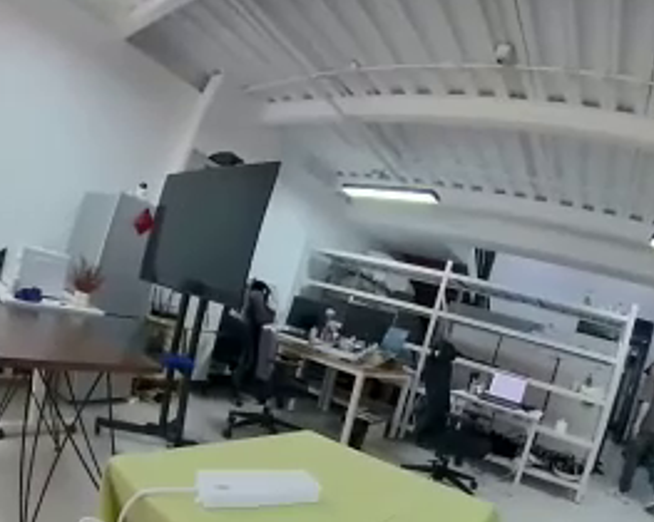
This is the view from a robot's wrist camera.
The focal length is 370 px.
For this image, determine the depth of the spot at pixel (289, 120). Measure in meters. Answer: 3.853 meters or so.
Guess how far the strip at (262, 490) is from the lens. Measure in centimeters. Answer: Roughly 59.8 centimeters.
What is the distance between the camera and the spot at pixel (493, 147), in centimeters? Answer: Depth: 322.5 centimeters.
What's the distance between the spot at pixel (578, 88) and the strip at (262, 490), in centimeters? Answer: ~268.8 centimeters
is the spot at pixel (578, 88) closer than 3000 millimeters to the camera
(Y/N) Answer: Y
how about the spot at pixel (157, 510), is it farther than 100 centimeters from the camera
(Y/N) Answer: N
